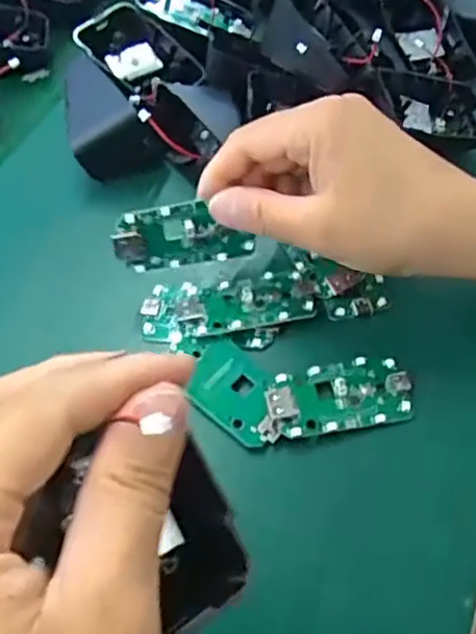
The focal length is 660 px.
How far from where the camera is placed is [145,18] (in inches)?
15.18

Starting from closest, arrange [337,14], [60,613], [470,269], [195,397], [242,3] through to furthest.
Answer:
[60,613]
[470,269]
[195,397]
[337,14]
[242,3]

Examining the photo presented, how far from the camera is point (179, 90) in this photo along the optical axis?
339 mm

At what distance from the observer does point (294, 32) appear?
13.86 inches

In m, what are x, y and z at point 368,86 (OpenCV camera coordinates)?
(0.070, -0.123, 0.341)

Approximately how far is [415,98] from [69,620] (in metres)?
0.315

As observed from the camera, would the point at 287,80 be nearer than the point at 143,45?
Yes

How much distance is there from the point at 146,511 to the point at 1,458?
32 mm

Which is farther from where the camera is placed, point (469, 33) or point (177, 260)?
point (469, 33)

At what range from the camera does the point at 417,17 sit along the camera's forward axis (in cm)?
38.2

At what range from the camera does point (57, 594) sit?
0.440 ft

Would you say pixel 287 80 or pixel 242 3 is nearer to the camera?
pixel 287 80

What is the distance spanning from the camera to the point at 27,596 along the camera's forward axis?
0.132 meters

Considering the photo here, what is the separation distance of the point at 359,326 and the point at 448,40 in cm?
20.3

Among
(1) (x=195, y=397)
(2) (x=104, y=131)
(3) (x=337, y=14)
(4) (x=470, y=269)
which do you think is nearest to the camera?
(4) (x=470, y=269)

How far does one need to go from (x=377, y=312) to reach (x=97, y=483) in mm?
193

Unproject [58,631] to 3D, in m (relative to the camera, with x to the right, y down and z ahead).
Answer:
(-0.031, 0.055, 0.128)

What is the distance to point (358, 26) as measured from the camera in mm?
370

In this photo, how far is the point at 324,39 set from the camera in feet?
1.215

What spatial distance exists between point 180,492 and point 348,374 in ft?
0.420

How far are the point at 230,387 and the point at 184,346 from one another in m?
0.029

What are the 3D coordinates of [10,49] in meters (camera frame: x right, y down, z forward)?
(-0.139, -0.165, 0.410)

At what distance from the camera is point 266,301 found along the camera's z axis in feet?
1.033
